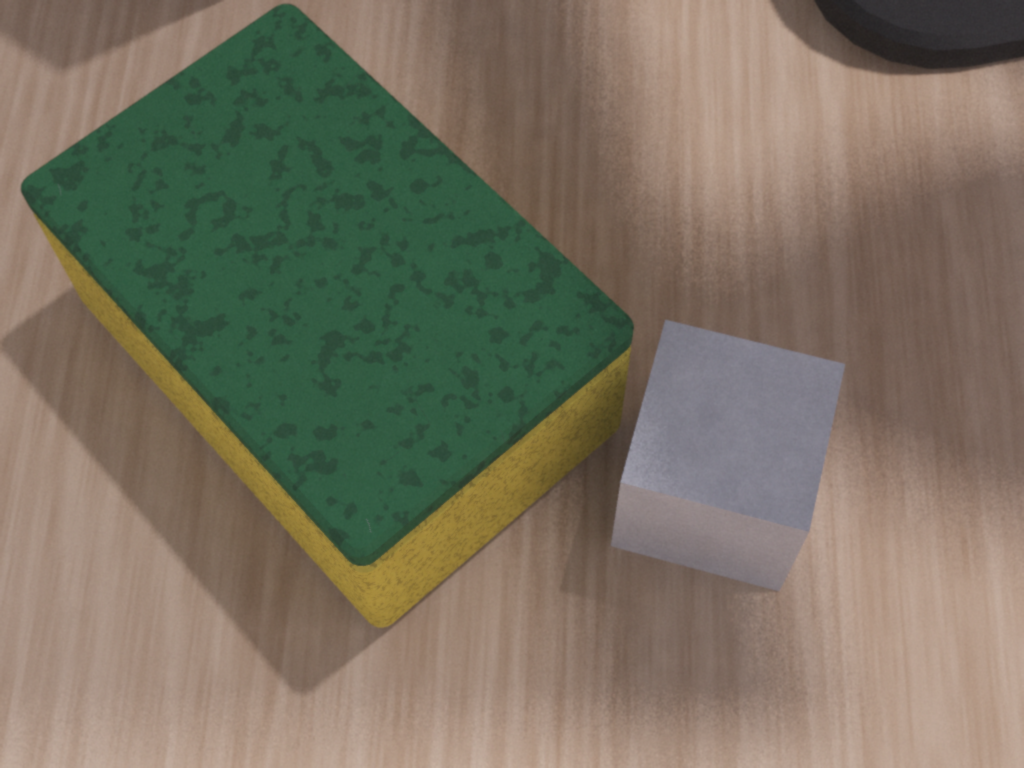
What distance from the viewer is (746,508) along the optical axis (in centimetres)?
22.7

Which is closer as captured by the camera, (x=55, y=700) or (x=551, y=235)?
(x=55, y=700)

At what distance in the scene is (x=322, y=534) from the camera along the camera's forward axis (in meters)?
0.224

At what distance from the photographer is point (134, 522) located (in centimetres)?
25.8

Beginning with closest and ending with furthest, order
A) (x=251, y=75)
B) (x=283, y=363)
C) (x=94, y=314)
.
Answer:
(x=283, y=363)
(x=251, y=75)
(x=94, y=314)

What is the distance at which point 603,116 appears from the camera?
0.965 feet

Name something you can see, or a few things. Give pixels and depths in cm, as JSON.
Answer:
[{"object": "sponge", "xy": [337, 306], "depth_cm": 23.2}]

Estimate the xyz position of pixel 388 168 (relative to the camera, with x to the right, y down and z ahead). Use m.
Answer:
(-0.020, -0.035, 0.243)

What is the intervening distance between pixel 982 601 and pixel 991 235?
0.073 m

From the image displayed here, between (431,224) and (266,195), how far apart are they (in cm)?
2.8

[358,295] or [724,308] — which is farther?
[724,308]

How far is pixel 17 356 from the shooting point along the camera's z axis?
272 mm

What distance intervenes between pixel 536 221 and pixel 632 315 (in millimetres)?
27

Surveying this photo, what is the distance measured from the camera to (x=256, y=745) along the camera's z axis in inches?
9.50

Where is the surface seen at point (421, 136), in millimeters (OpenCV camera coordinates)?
(-15, -41, 246)

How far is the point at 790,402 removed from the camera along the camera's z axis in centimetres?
23.4

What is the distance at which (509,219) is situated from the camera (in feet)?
0.782

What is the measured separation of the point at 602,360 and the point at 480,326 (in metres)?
0.020
